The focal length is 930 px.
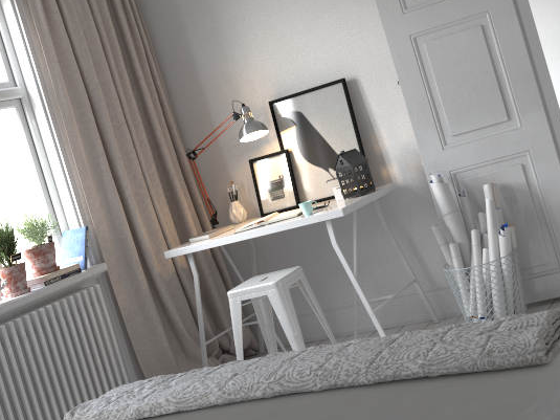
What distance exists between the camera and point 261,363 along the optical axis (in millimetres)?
2565

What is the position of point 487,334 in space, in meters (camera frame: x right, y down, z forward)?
(0.49, 0.29, 2.19)

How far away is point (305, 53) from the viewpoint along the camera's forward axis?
5071 mm

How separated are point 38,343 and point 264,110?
5.77 ft

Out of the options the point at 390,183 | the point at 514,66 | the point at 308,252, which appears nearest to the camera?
the point at 514,66

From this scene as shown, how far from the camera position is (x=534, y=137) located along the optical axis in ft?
14.7

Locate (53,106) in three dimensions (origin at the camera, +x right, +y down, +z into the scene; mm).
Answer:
(-1160, -539, 4895)

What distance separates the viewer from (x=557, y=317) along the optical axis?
7.28 feet

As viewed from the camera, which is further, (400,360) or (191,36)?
(191,36)

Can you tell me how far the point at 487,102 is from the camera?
4518 millimetres

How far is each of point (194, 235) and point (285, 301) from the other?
1032 mm

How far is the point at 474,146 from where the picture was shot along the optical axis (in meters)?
4.58

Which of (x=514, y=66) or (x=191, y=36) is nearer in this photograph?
(x=514, y=66)

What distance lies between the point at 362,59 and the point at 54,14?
162 cm

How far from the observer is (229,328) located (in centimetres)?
523

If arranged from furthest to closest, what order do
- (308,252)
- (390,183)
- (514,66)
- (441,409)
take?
(308,252), (390,183), (514,66), (441,409)

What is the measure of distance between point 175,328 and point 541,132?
2192mm

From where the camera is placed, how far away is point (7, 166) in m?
4.76

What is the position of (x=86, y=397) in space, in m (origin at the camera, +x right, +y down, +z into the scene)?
(-0.90, 0.87, 4.55)

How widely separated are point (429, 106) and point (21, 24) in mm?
2127

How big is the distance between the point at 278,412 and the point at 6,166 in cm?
293

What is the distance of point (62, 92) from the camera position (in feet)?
15.9
